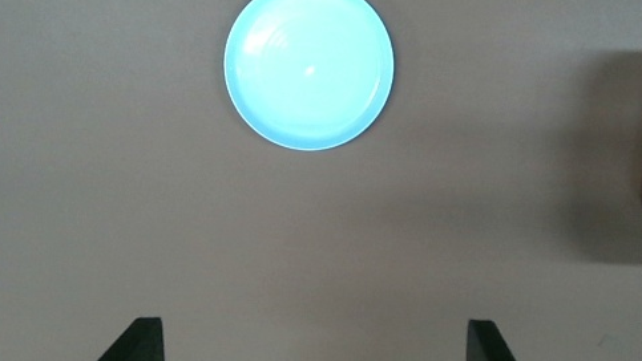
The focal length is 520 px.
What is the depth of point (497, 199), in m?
0.62
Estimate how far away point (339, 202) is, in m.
0.61
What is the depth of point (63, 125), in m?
0.59
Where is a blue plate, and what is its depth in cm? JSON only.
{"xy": [309, 52], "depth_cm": 57.6}
